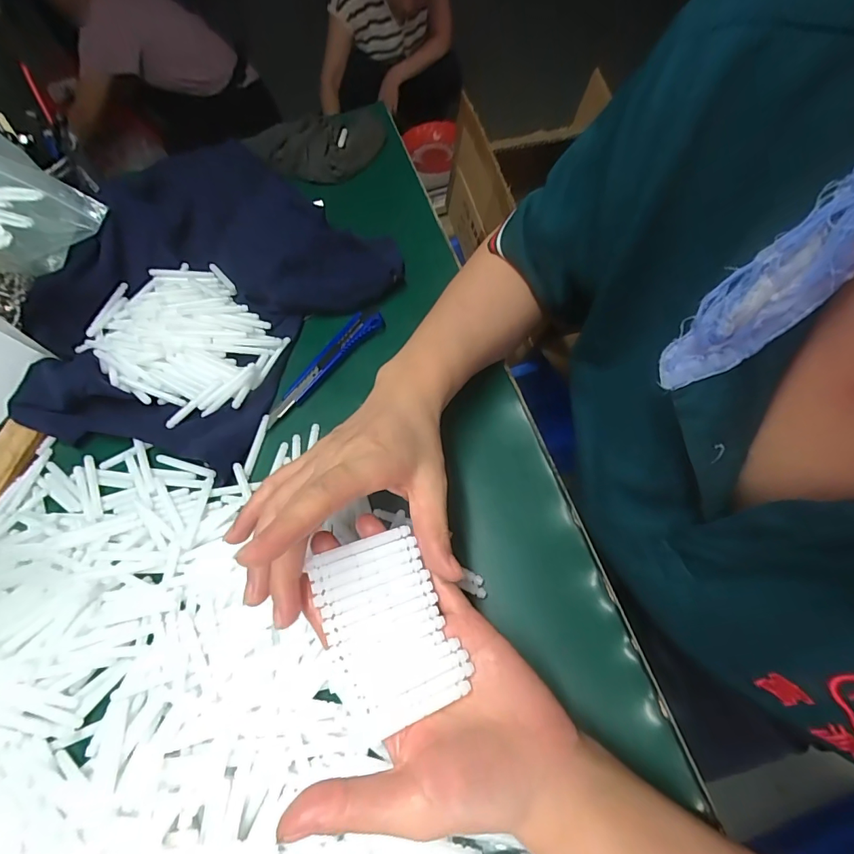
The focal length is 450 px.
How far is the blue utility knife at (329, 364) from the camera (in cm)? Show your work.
Edges: (269, 416), (381, 314)
Real span across the view: about 12.8 cm
Apparent span = sqrt((381 - 269)^2 + (416 - 314)^2) = 151 px
Distance from the camera = focal length * real span / apparent span = 450 * 12.8 / 151 = 38.1 cm
